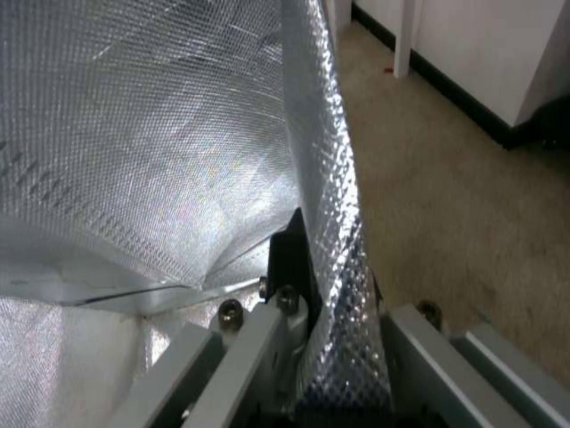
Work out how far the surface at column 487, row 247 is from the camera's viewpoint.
approximately 69.6 centimetres
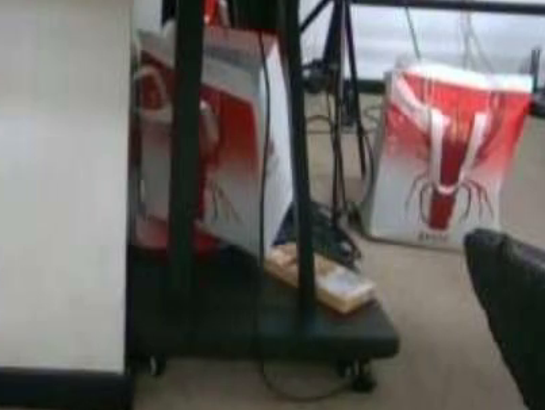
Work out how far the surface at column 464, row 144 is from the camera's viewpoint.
approximately 152.9 centimetres
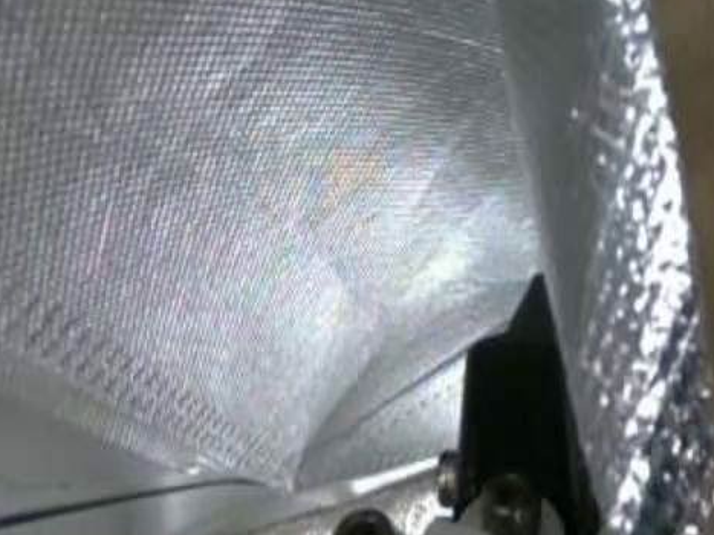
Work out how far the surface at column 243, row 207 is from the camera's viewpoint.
approximately 16.3 centimetres
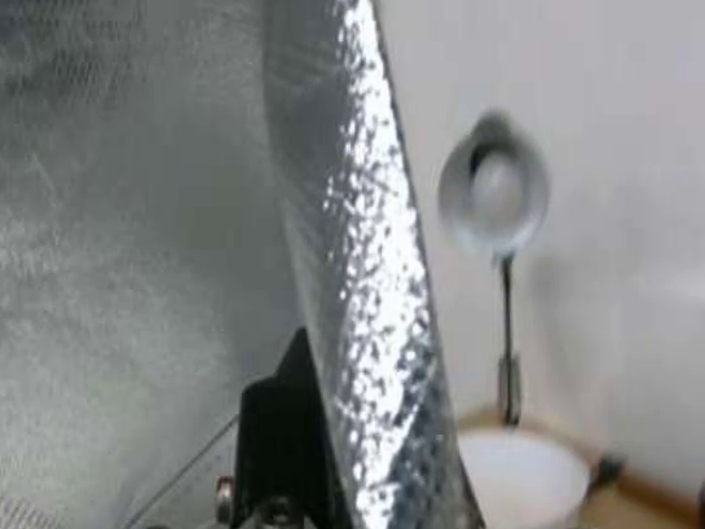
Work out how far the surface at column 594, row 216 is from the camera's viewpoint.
approximately 95.7 centimetres
